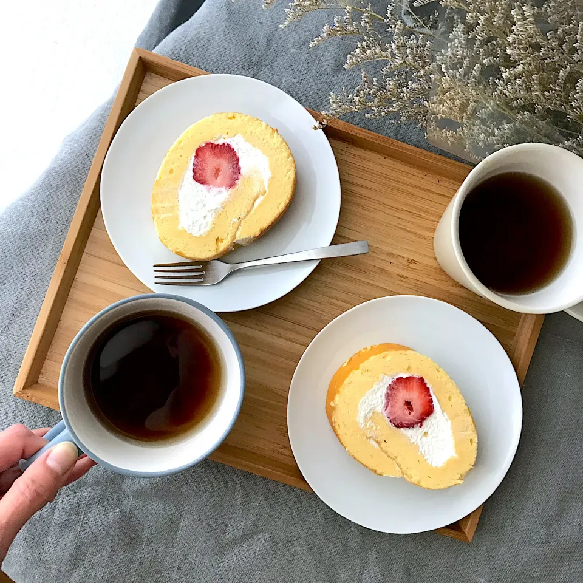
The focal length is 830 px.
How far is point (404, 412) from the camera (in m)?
0.529
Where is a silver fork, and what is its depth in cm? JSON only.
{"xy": [226, 268], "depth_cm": 53.9}
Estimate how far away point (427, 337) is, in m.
0.545
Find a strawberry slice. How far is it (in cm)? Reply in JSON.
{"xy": [408, 401], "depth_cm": 52.8}
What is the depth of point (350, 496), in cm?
53.7
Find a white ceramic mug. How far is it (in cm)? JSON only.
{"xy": [133, 448], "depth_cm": 49.3}
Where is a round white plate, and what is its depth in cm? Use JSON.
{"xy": [153, 147], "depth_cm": 54.6}
